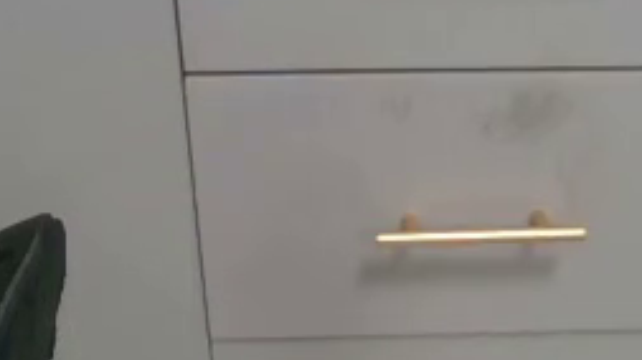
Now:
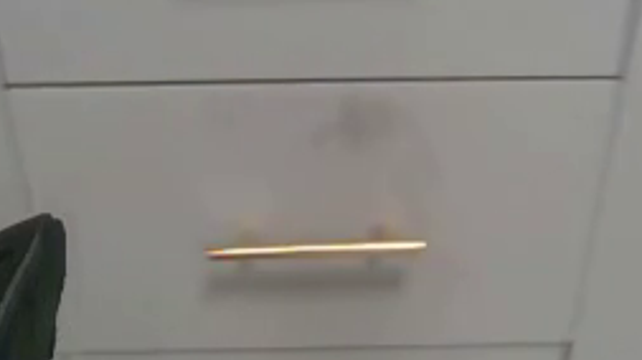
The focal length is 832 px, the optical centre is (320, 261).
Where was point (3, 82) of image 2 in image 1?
[183, 70]
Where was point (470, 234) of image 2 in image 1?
[621, 221]
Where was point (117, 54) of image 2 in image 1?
[303, 43]
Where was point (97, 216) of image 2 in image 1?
[263, 204]
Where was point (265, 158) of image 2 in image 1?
[433, 146]
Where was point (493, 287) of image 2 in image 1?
[636, 274]
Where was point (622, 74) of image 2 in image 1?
out of view
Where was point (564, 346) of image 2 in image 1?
out of view
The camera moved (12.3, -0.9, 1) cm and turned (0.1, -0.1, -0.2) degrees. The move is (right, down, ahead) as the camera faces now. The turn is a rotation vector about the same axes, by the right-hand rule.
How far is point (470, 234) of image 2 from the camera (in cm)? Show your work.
Same point in image 1: (621, 221)
Lens distortion: small
Without the rotation = (621, 221) rotated by (-0.1, 0.1, 0.2) degrees = (623, 223)
Parallax in x = 623 - 470 = 153 px
Pixels from centre = 623 - 320 = 303 px
Depth = (focal length * move right - pixels from centre * move ahead) / parallax = (832 * 12.3 - 303 * 1) / 153 = (10233.6 - 303) / 153 = 9930.6 / 153 = 64.9 cm
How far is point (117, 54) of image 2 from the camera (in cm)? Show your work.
Same point in image 1: (303, 43)
Lens distortion: small
Without the rotation = (303, 43) rotated by (-0.1, 0.1, 0.2) degrees = (305, 45)
Parallax in x = 305 - 117 = 188 px
Pixels from centre = 305 - 320 = -15 px
Depth = (focal length * move right - pixels from centre * move ahead) / parallax = (832 * 12.3 - (-15) * 1) / 188 = (10233.6 - (-15)) / 188 = 10248.6 / 188 = 54.5 cm
